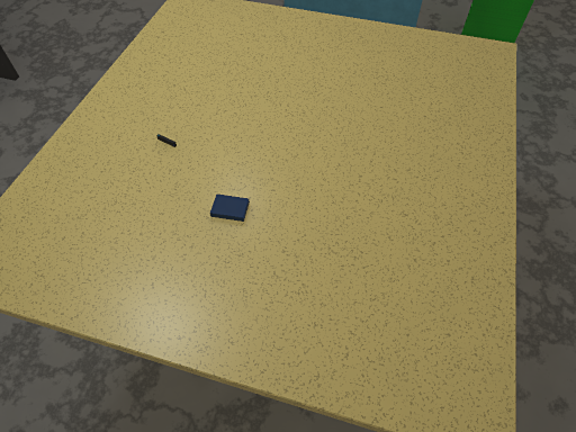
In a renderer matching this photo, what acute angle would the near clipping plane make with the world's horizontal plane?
35°

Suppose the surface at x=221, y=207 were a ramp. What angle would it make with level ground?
1°

